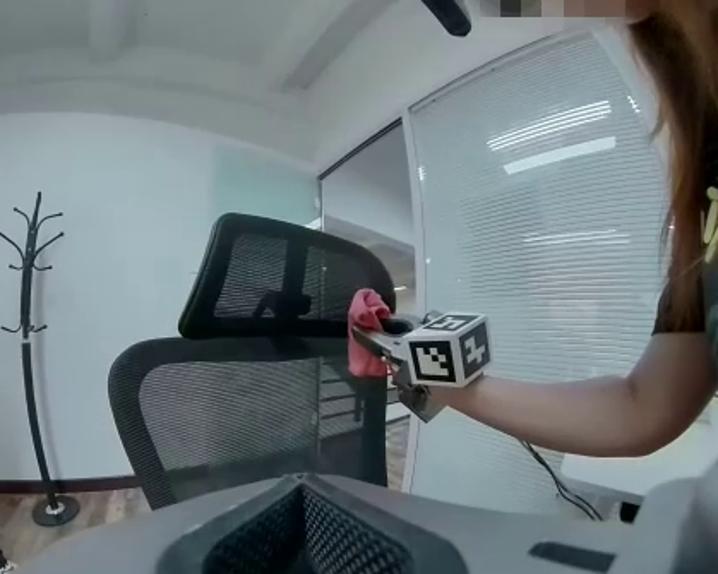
Estimate depth: the chair at pixel column 239, row 396. (Unit: mm)
348

What's the camera depth reading for the surface at column 213, row 458 (mm)?
286

Which object, the cloth at pixel column 362, row 360 or the surface at column 230, row 239, has more distance to the camera?
cloth at pixel column 362, row 360

Relative to the surface at column 436, row 199, how far back does the surface at column 355, row 170 sit (mm)?
532

Compare the depth of the surface at column 353, row 149 and the surface at column 74, row 454; which is closer to the camera?
surface at column 74, row 454

